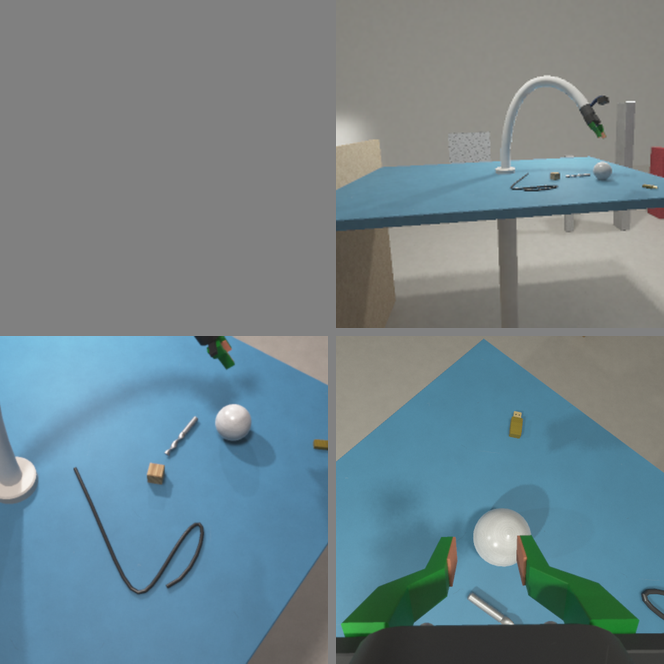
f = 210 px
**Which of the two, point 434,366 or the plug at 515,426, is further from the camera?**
Point 434,366.

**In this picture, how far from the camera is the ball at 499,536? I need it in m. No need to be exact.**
Approx. 0.2 m.

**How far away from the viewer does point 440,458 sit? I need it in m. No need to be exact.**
Approx. 0.3 m.

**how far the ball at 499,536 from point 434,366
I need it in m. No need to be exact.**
Approx. 1.5 m.

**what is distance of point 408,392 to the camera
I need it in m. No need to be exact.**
Approx. 1.2 m.

